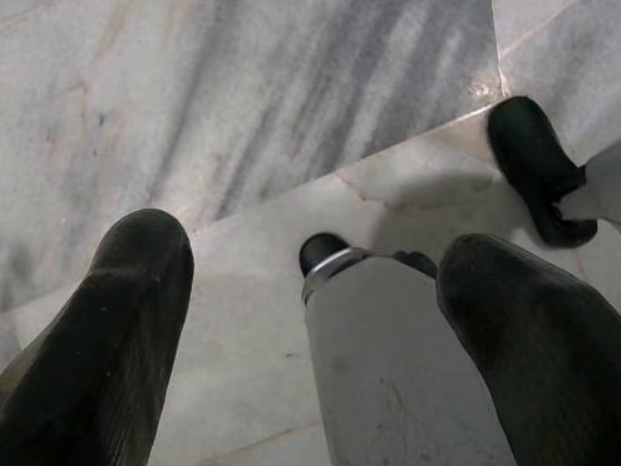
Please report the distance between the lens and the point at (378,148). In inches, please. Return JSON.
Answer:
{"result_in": 24.8}
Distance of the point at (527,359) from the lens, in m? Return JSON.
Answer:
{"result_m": 0.076}
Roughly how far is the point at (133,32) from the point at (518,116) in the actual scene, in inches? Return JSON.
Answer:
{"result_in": 18.6}
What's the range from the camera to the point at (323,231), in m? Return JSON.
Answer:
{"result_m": 0.641}
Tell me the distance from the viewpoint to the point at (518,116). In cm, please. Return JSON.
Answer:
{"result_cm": 60.8}
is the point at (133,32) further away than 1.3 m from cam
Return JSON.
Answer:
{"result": false}
